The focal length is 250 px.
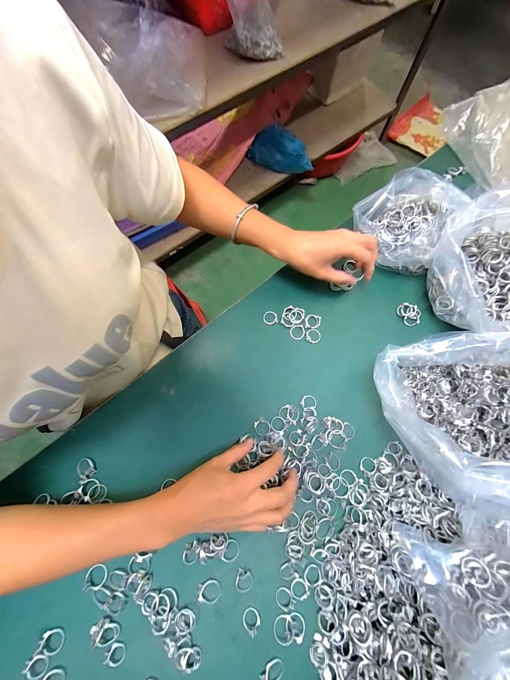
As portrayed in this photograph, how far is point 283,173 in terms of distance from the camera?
1.076 metres

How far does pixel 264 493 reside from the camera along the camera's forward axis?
26.3cm

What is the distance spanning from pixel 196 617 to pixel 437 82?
2494mm

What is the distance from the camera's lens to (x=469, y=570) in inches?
8.87

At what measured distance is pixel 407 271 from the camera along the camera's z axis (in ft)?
1.295

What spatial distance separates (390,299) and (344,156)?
116.3cm

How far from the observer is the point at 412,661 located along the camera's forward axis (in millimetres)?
224

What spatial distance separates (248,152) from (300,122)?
29.0cm

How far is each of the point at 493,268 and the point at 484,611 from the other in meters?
0.384

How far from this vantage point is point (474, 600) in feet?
0.712

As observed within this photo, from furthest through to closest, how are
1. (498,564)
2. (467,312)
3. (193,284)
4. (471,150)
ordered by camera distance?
(193,284) → (471,150) → (467,312) → (498,564)

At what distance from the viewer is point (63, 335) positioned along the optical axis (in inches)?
7.60

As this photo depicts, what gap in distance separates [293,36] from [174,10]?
37.9 cm

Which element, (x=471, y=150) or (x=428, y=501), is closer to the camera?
(x=428, y=501)

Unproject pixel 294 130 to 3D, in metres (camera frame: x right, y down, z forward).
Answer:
(0.185, -0.977, 1.146)

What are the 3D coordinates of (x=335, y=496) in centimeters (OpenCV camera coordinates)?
(10.1, 19.7, 31.0)

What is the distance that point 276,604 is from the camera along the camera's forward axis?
0.283 metres

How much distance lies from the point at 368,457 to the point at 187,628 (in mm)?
284

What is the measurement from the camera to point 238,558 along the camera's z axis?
0.295 meters

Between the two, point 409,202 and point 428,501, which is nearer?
point 428,501

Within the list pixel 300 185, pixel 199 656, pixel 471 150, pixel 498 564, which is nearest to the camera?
pixel 498 564

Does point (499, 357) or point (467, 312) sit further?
point (467, 312)

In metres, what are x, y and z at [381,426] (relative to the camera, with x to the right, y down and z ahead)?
(0.177, 0.120, 0.343)
